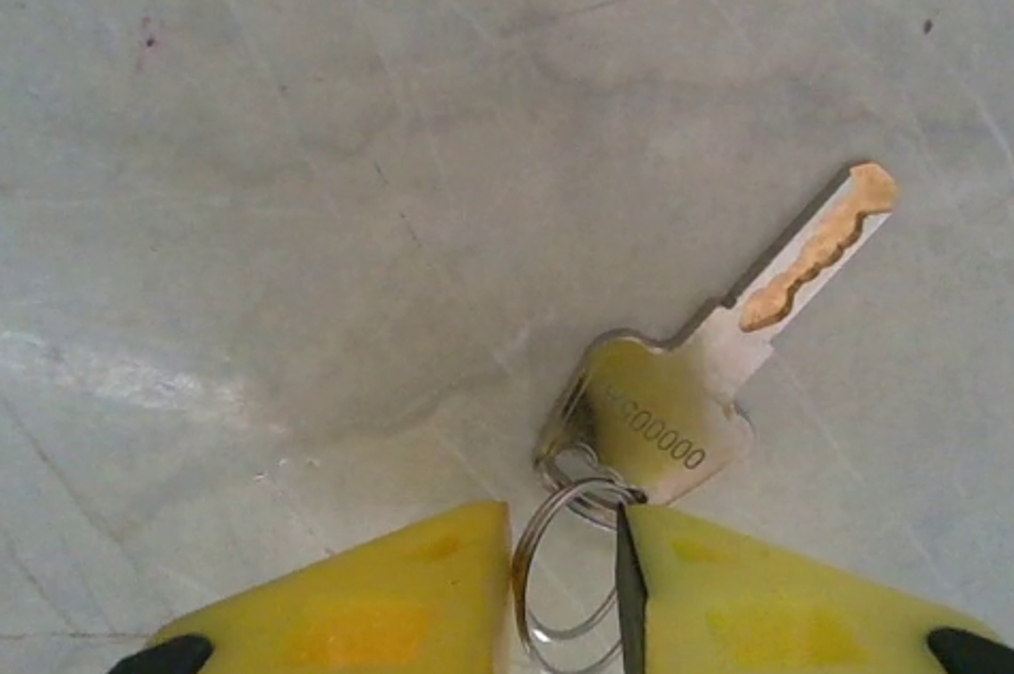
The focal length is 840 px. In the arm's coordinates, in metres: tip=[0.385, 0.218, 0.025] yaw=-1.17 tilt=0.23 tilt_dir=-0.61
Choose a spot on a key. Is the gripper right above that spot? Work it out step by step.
Key: at (748, 335)
Going straight down, the gripper lands at: (552, 500)
Gap right in the picture ~ 0.024 m
Gap up in the picture ~ 0.020 m
Picture right, in the arm's axes = (cos(yaw), sin(yaw)) = (cos(-1.17), sin(-1.17)) = (0.390, -0.921)
Picture up, in the arm's axes = (-sin(yaw), cos(yaw)) = (0.921, 0.390)
Move = gap right * picture right + gap up * picture up = 0.024 * (0.390, -0.921) + 0.020 * (0.921, 0.390) = (0.028, -0.014) m
New position = tip + move = (0.385, 0.218) + (0.028, -0.014) = (0.413, 0.204) m
Length of the move = sqrt(0.028**2 + (-0.014)**2) = 0.031 m
Lined up (within 0.02 m)? 0.031 >= 0.02, so no
